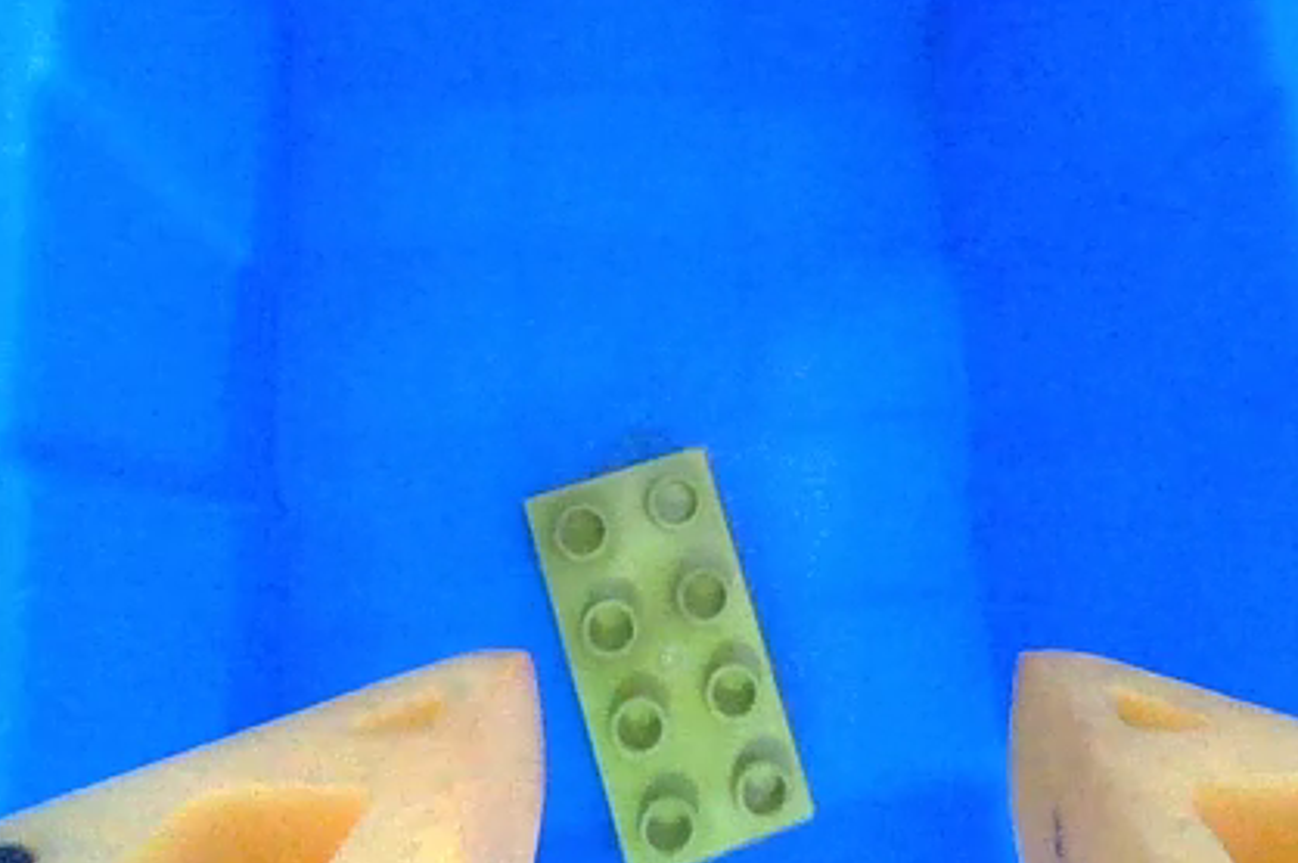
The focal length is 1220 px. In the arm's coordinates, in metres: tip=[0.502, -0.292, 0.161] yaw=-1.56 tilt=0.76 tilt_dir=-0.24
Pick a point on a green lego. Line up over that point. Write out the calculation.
Green lego: pixel (666, 662)
Where the gripper would land: (615, 658)
Offset right in the image ≈ 0.008 m
Offset up in the image ≈ 0.000 m
Image right, in the arm's axes = (cos(yaw), sin(yaw)) = (cos(-1.56), sin(-1.56)) = (0.011, -1.000)
Image up, in the arm's axes = (-sin(yaw), cos(yaw)) = (1.000, 0.011)
Move = offset right * image right + offset up * image up = 0.008 * (0.011, -1.000) + 0.000 * (1.000, 0.011) = (0.000, -0.008) m
Target = tip + move = (0.502, -0.292) + (0.000, -0.008) = (0.502, -0.300) m
Length of the move = sqrt(0.000^2 + (-0.008)^2) = 0.008 m
Lined up before moving (within 0.02 m)? 0.008 < 0.02, so yes
